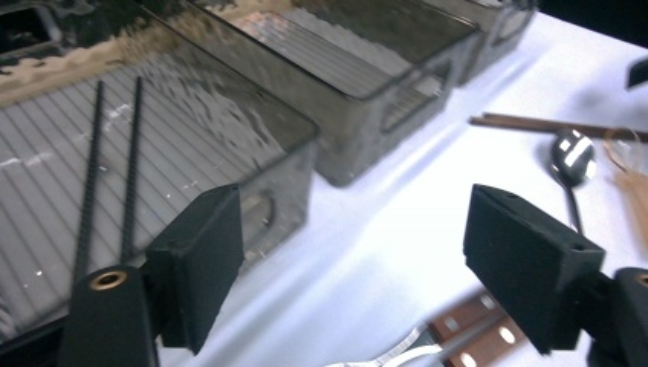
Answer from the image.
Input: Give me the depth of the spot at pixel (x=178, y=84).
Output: 0.255 meters
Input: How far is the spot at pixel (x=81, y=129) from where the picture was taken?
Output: 0.251 meters
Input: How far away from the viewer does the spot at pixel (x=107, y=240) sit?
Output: 0.195 meters
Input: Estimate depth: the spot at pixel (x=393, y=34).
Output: 0.323 meters
